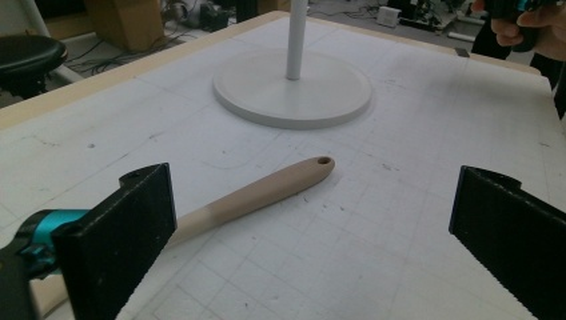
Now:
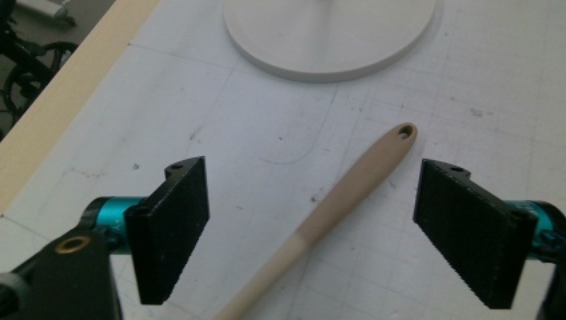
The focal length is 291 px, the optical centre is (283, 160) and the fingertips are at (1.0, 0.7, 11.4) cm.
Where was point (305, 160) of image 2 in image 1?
[237, 169]
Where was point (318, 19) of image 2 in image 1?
[282, 89]
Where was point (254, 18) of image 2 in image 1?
[236, 79]
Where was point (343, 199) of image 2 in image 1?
[257, 192]
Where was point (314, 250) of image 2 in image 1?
[218, 231]
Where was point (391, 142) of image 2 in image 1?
[310, 164]
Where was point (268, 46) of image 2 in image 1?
[239, 95]
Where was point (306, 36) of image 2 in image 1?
[270, 96]
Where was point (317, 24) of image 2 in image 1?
[280, 91]
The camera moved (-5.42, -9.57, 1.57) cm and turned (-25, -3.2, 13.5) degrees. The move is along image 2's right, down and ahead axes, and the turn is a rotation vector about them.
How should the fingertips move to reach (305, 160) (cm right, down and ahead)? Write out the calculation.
In image 1: (237, 169)
Lens distortion: small
With the camera's turn undone = (237, 169) rotated by (25, 3.2, -13.5) degrees = (238, 47)
Disparity in y = 47 − 160 = -113 px
Pixels from centre = 47 − 160 = -113 px
Depth = (focal length × move down − pixels from centre × move ahead) / disparity = (291 × (-9.57) − (-113) × 1.57) / (-113) = (-2784.87 − (-177.41)) / (-113) = -2607.46 / (-113) = 23.1 cm
Right of the camera = (x − centre x) × depth / focal length = (305 − 283) × 23.1 / 291 = 1.7 cm
Down from the camera = (y − centre y) × depth / focal length = (160 − 160) × 23.1 / 291 = 0.0 cm
From the fingertips = (right, down, depth) − fingertips = (1.7, 0.0, 23.1) − (1.0, 0.7, 11.4) = (0.7, -0.7, 11.7) cm
Between the fingers? no
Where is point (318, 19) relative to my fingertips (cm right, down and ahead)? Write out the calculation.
In image 1: (282, 89)
Lens distortion: small
With the camera's turn undone = (282, 89) rotated by (25, 3.2, -13.5) degrees = (262, -71)
Disparity in y = -71 − 19 = -90 px
Pixels from centre = -71 − 160 = -231 px
Depth = (focal length × move down − pixels from centre × move ahead) / disparity = (291 × (-9.57) − (-231) × 1.57) / (-90) = (-2784.87 − (-362.67)) / (-90) = -2422.2 / (-90) = 26.9 cm
Right of the camera = (x − centre x) × depth / focal length = (318 − 283) × 26.9 / 291 = 3.2 cm
Down from the camera = (y − centre y) × depth / focal length = (19 − 160) × 26.9 / 291 = -13.0 cm
From the fingertips = (right, down, depth) − fingertips = (3.2, -13.0, 26.9) − (1.0, 0.7, 11.4) = (2.2, -13.7, 15.5) cm
Between the fingers? no
